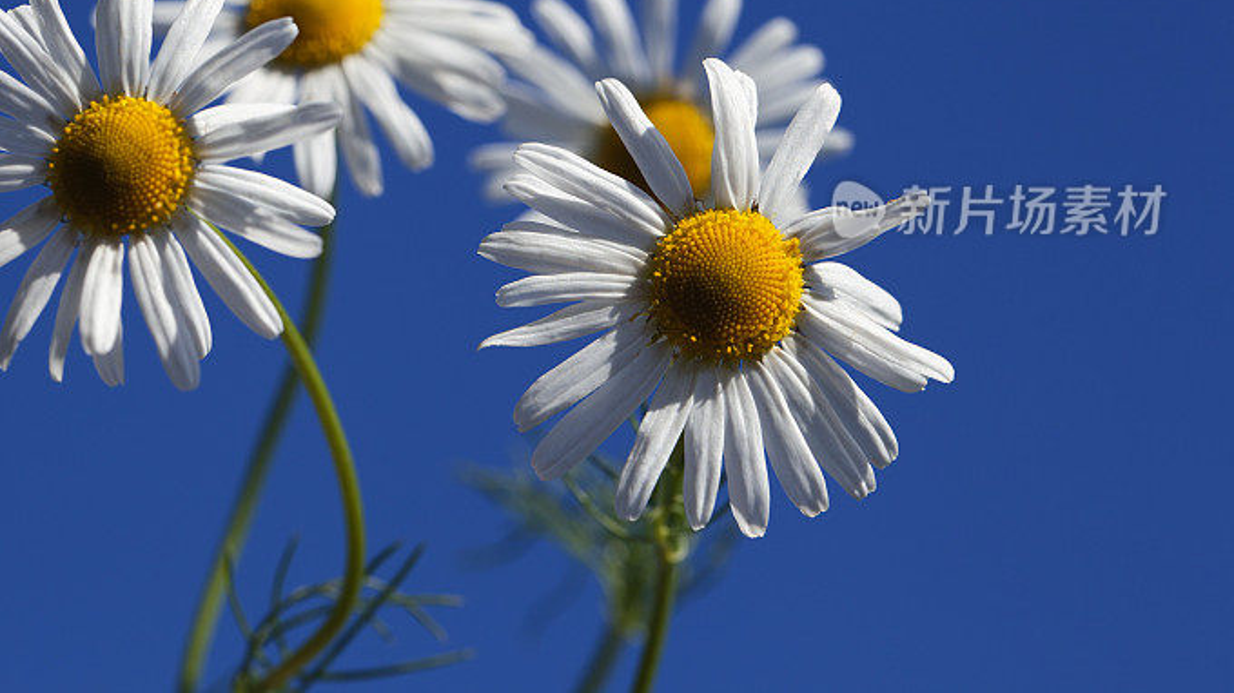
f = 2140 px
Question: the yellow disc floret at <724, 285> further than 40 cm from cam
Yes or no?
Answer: No

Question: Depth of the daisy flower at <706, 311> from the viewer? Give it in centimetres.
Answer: 17.2

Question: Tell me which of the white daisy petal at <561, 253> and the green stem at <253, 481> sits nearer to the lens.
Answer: white daisy petal

